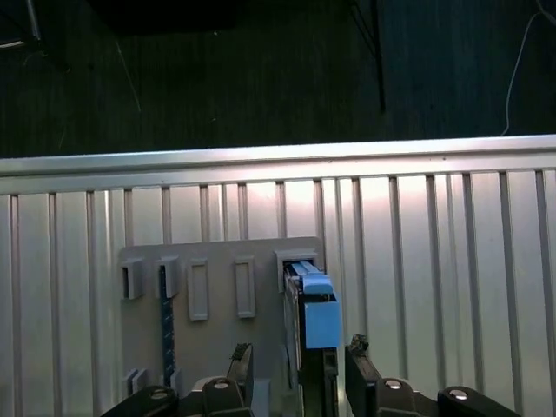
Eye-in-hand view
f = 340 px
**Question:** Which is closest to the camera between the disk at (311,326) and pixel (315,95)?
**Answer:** The disk at (311,326).

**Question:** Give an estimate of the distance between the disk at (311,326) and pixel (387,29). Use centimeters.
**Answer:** Approximately 129.9 centimeters.

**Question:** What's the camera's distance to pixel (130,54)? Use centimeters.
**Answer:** Approximately 118.2 centimeters.

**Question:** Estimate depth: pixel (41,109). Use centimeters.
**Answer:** Approximately 118.0 centimeters.

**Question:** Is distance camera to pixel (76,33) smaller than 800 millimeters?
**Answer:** No.

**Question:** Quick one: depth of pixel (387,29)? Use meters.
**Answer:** Approximately 1.214 meters.

